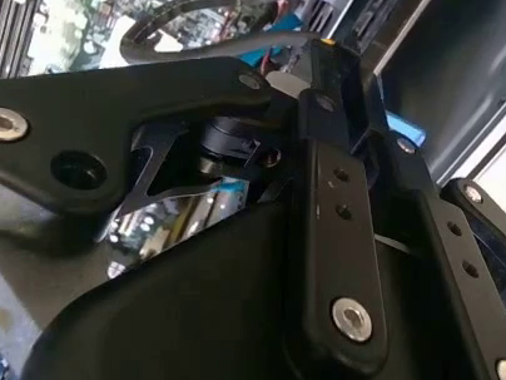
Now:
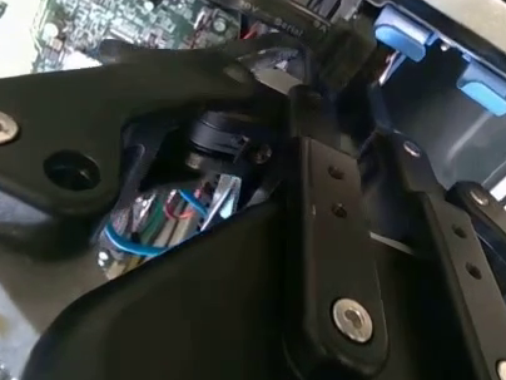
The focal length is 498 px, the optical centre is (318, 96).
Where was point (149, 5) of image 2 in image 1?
out of view
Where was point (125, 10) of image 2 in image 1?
out of view
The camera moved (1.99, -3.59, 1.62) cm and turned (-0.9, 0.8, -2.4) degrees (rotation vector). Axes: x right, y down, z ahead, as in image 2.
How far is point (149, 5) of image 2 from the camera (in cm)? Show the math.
In image 1: out of view, so can't triangulate
Depth ≈ 29.0 cm
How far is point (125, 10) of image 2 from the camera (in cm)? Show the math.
In image 1: out of view, so can't triangulate
Depth ≈ 29.3 cm
